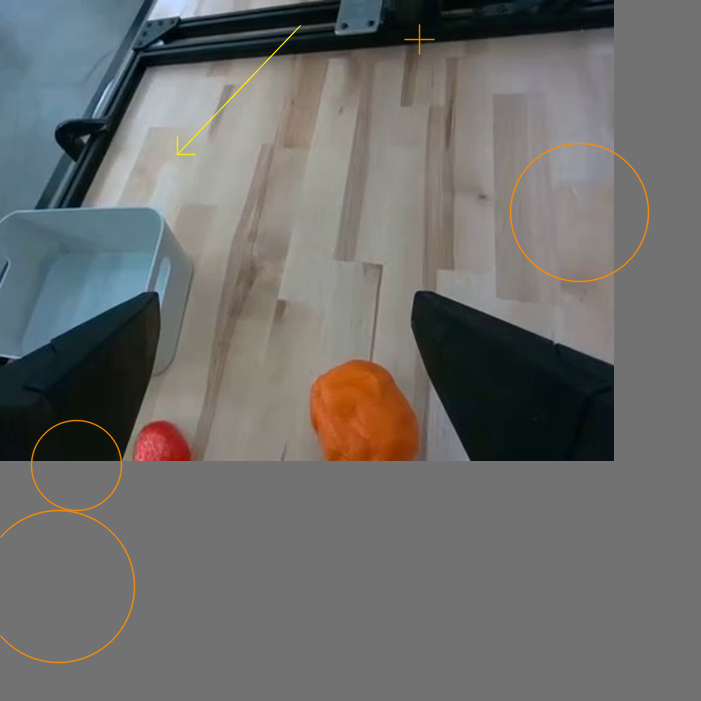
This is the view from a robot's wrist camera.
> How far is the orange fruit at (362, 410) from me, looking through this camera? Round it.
Somewhere near 25 cm.
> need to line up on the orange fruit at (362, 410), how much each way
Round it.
6 cm to the right and 13 cm down to line up with the orange fruit at (362, 410).
